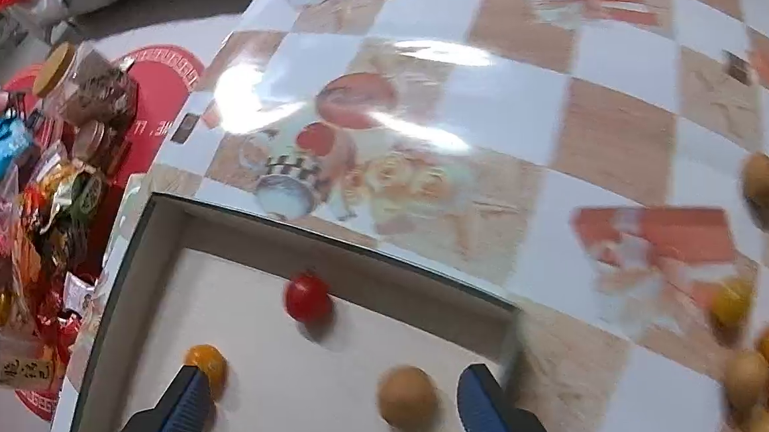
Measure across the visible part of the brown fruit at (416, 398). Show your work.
Physical size ~ 2.5 cm
Opposite edges: (377, 398), (438, 398)
Apparent size = 438 - 377 = 61 px
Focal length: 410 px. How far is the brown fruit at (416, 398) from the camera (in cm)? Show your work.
Depth = focal length * physical size / apparent size = 410 * 2.5 / 61 = 16.8 cm
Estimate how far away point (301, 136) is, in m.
0.235
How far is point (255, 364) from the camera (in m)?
0.206
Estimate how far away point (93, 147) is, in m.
0.569
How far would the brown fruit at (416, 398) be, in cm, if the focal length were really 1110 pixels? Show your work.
Depth = focal length * physical size / apparent size = 1110 * 2.5 / 61 = 45.5 cm
